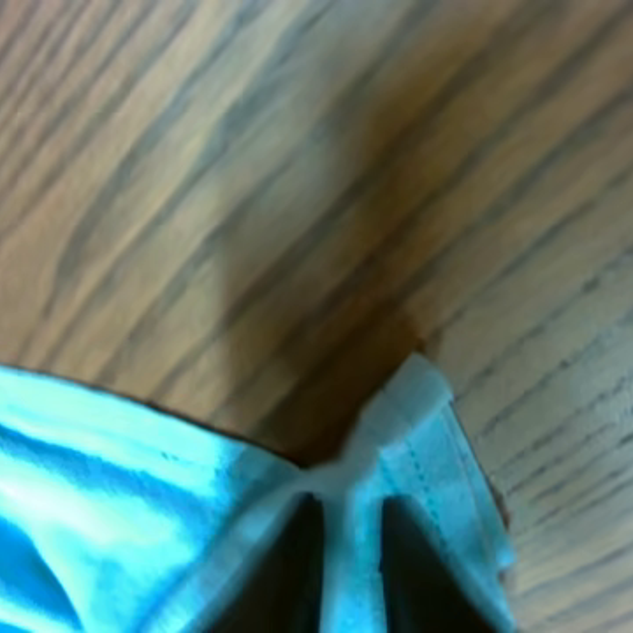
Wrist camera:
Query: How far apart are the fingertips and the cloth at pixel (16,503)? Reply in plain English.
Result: I'd put it at 8.4 centimeters.
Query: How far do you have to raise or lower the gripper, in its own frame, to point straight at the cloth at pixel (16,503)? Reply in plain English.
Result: It's 2.2 centimeters down in the gripper's frame.
